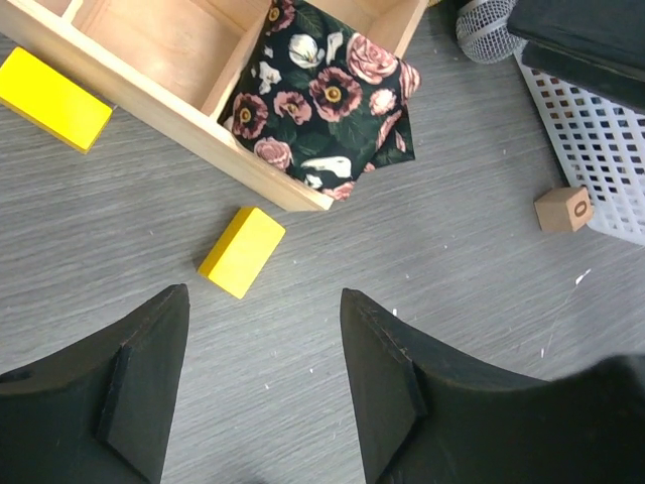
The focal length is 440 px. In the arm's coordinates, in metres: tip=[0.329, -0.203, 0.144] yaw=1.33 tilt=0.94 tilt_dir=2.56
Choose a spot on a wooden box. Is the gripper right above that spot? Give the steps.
Wooden box: at (158, 52)
Spot straight below the gripper: (178, 272)
Error right in the picture ≈ -0.013 m
Error up in the picture ≈ 0.128 m
Picture right, in the arm's axes = (cos(yaw), sin(yaw)) = (cos(1.33), sin(1.33)) = (0.238, 0.971)
Picture up, in the arm's axes = (-sin(yaw), cos(yaw)) = (-0.971, 0.238)
Move = error right × picture right + error up × picture up = -0.013 × (0.238, 0.971) + 0.128 × (-0.971, 0.238) = (-0.127, 0.018) m
New position = tip + move = (0.329, -0.203) + (-0.127, 0.018) = (0.202, -0.185) m
Distance to move = √((-0.127)² + 0.018²) = 0.128 m
Lined up (within 0.02 m)? 0.128 ≥ 0.02, so no
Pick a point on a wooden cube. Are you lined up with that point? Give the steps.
Wooden cube: at (564, 209)
Spot straight below the gripper: (178, 272)
Error right in the picture ≈ 0.324 m
Error up in the picture ≈ 0.046 m
Picture right, in the arm's axes = (cos(yaw), sin(yaw)) = (cos(1.33), sin(1.33)) = (0.238, 0.971)
Picture up, in the arm's axes = (-sin(yaw), cos(yaw)) = (-0.971, 0.238)
Move = error right × picture right + error up × picture up = 0.324 × (0.238, 0.971) + 0.046 × (-0.971, 0.238) = (0.032, 0.326) m
New position = tip + move = (0.329, -0.203) + (0.032, 0.326) = (0.361, 0.123) m
Distance to move = √(0.032² + 0.326²) = 0.328 m
Lined up (within 0.02 m)? 0.328 ≥ 0.02, so no
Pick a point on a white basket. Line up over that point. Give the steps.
White basket: at (621, 158)
Spot straight below the gripper: (178, 272)
Error right in the picture ≈ 0.333 m
Error up in the picture ≈ 0.083 m
Picture right, in the arm's axes = (cos(yaw), sin(yaw)) = (cos(1.33), sin(1.33)) = (0.238, 0.971)
Picture up, in the arm's axes = (-sin(yaw), cos(yaw)) = (-0.971, 0.238)
Move = error right × picture right + error up × picture up = 0.333 × (0.238, 0.971) + 0.083 × (-0.971, 0.238) = (-0.001, 0.343) m
New position = tip + move = (0.329, -0.203) + (-0.001, 0.343) = (0.328, 0.140) m
Distance to move = √((-0.001)² + 0.343²) = 0.343 m
Lined up before the move (within 0.02 m)? 0.343 ≥ 0.02, so no
